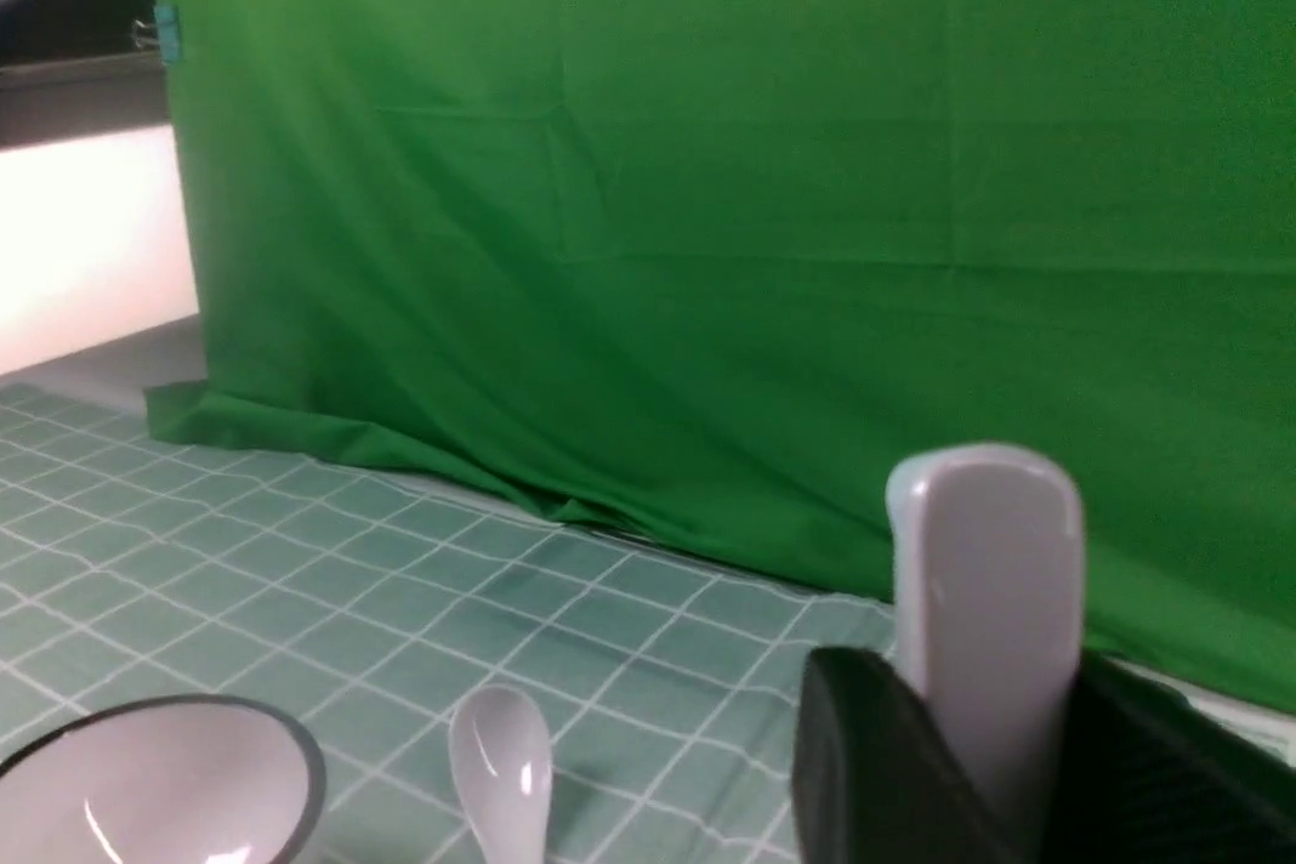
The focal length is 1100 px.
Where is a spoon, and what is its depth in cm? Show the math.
Location: (500, 740)
Endpoints: (452, 774), (551, 774)
Apparent size = 551 − 452 = 99 px
Actual size ≈ 3.7 cm
Distance = focal length × actual size / apparent size = 1100 × 3.7 / 99 = 41.1 cm
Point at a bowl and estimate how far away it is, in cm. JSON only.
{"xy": [176, 780], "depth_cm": 37.9}
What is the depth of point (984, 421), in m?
0.480
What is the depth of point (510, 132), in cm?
56.9
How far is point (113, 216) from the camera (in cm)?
123.4
